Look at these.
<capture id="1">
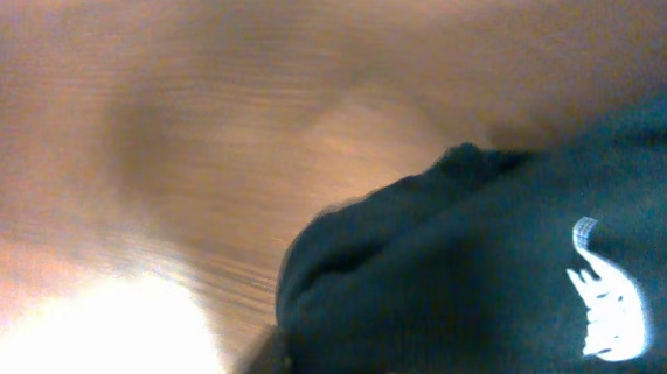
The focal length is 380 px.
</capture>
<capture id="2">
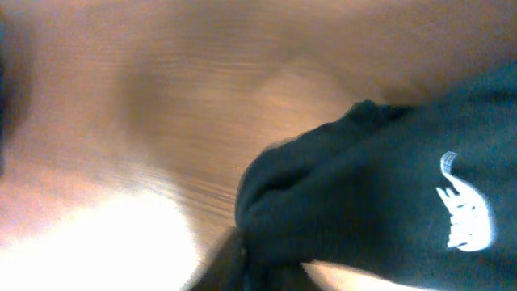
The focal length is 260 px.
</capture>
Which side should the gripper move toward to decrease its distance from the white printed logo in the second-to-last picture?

Right.

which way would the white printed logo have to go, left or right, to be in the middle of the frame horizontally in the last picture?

Left.

